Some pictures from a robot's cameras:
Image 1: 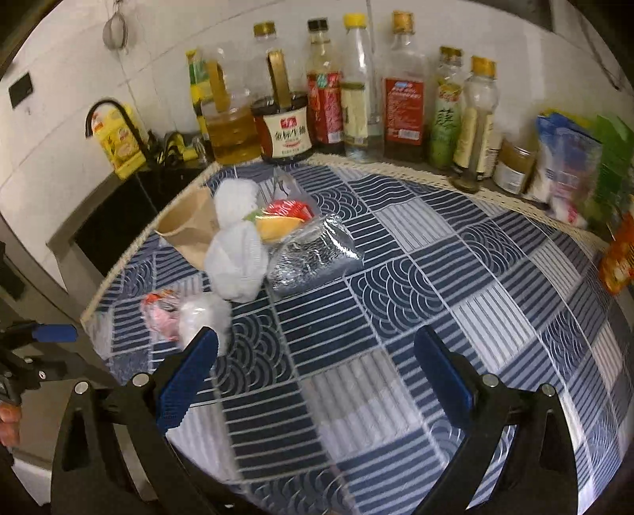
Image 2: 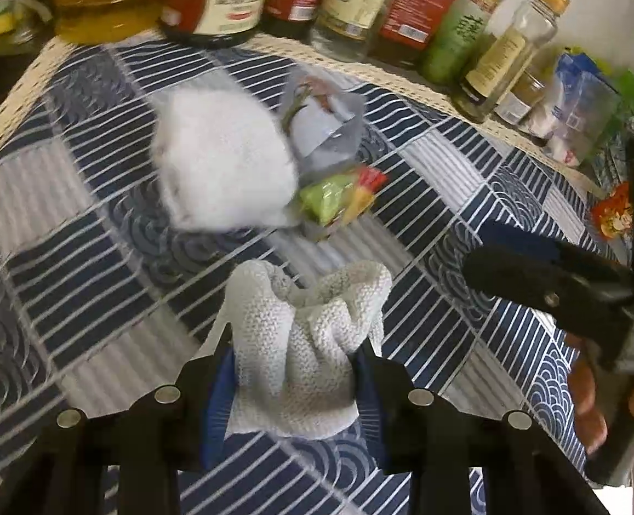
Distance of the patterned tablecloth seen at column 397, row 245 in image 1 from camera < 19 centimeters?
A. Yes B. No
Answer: B
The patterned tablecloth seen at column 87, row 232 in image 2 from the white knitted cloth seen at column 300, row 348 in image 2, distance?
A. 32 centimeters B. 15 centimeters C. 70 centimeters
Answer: B
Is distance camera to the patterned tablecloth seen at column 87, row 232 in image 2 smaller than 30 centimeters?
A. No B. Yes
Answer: B
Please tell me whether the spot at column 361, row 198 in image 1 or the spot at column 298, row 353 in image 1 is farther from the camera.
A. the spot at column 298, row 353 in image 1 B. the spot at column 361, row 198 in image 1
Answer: B
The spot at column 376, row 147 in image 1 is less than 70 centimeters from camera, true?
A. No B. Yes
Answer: B
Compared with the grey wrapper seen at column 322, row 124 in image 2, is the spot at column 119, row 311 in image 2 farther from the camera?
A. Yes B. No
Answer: B
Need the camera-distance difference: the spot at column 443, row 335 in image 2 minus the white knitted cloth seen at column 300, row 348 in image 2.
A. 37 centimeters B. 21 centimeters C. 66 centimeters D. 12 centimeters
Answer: D
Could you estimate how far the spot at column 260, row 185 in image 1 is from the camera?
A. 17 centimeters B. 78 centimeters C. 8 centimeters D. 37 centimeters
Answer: D
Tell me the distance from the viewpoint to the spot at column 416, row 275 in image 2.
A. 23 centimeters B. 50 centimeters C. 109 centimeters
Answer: A
